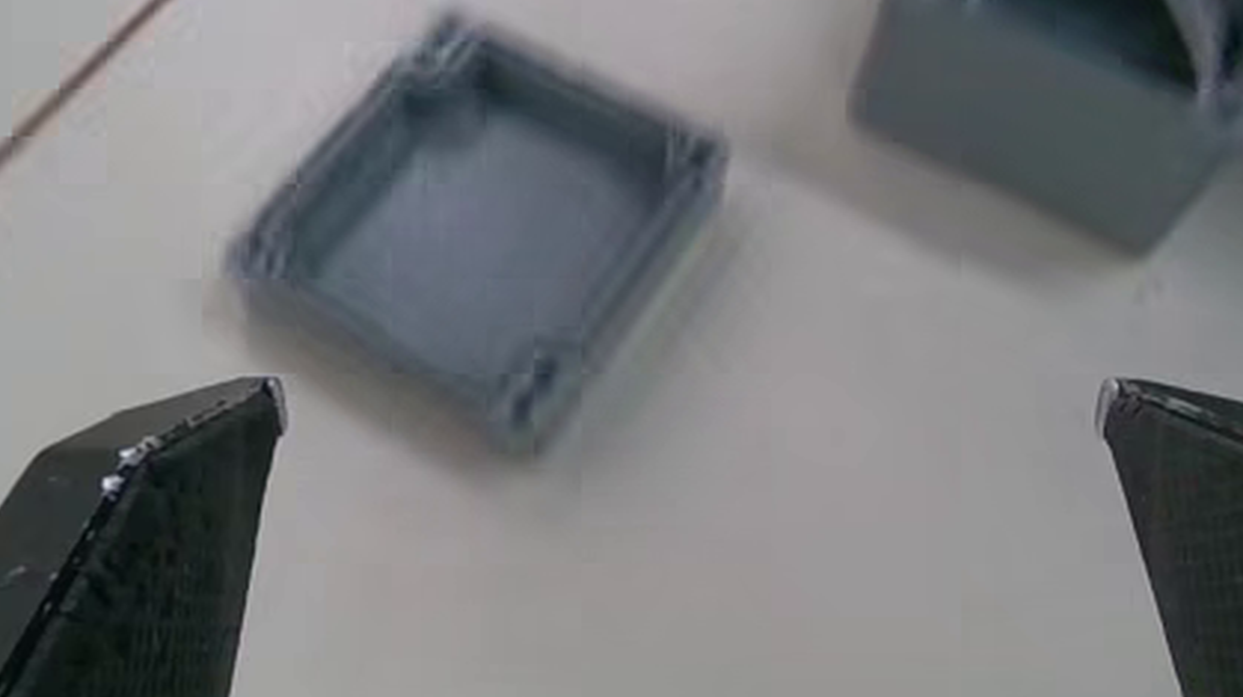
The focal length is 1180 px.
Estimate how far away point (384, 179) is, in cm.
23.8
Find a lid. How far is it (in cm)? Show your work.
Location: (479, 223)
Edges: (332, 126), (642, 312)
Apparent size = √((642 − 332)² + (312 − 126)²) = 362 px
Real size ≈ 7.2 cm
Depth = focal length × real size / apparent size = 1180 × 7.2 / 362 = 23.5 cm
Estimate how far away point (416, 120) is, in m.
0.244
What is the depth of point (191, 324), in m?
0.224
